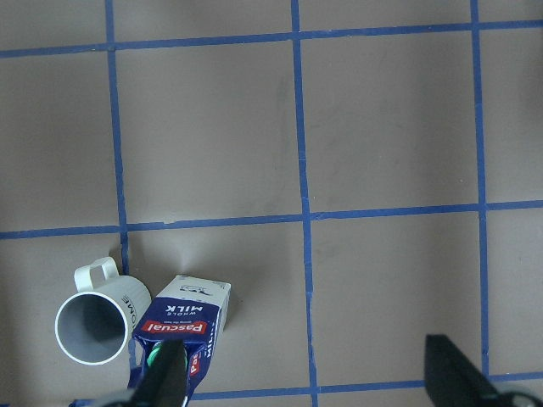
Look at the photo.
### How far would the fingers have to move in a straight line to touch the milk at x=182, y=318 (mm)? Roughly is fine. Tell me briefly.
Something like 255 millimetres.

### Do we move right or left to line up with the cup at x=97, y=318? Answer in a sentence.
The answer is left.

### Project the fingertip-to-cup at x=97, y=318 vector onto the approach axis: how long is it (mm)? Roughly is fine. Tell me briefly.
About 343 millimetres.

